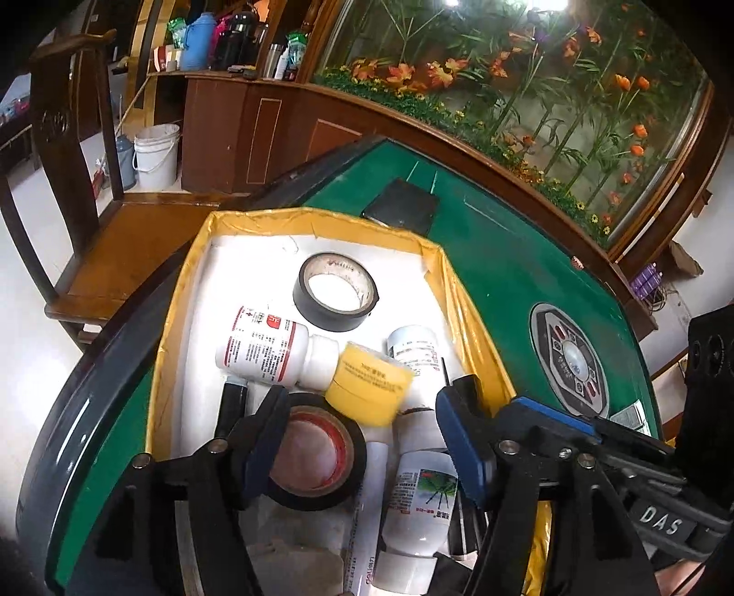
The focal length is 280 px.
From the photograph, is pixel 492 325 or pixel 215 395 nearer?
pixel 215 395

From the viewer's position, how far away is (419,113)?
99.6cm

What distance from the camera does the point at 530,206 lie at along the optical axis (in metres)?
1.076

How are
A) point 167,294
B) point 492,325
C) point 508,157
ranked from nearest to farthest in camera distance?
point 167,294, point 492,325, point 508,157

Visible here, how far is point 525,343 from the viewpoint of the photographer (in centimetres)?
27.5

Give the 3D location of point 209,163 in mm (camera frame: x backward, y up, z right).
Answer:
(-1186, 819, -820)

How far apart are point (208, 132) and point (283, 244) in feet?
4.717

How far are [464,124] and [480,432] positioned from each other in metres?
1.361

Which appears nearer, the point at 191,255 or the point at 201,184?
the point at 191,255

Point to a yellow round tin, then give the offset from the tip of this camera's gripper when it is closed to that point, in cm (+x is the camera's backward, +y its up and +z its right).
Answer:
[369, 383], offset (-0.7, 0.1, 0.3)

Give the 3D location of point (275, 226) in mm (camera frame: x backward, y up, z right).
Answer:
(-180, 62, -60)

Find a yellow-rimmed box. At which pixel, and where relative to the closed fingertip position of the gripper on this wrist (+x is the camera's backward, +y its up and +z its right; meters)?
(477, 339), offset (-0.052, 0.019, 0.079)

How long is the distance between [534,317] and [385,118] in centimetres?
111.6

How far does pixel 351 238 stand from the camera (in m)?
0.207

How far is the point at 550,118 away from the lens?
82.8cm

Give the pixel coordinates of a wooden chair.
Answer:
(82, 192)

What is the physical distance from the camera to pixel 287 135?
1.151 m

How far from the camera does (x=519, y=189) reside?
41.10 inches

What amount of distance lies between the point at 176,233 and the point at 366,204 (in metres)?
0.485

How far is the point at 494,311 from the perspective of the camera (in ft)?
0.940
